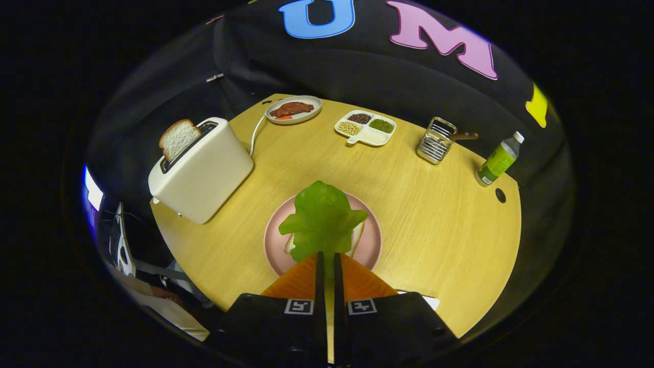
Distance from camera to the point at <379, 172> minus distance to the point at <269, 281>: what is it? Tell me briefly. That's about 12.4cm.
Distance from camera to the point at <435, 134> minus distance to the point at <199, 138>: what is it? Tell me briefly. That's about 9.0cm.
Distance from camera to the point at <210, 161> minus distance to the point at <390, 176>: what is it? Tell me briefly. That's about -10.9cm.
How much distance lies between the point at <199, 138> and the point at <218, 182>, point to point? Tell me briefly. Roughly 11.4cm in a straight line.
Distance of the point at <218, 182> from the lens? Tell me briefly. Roughly 29.1cm.
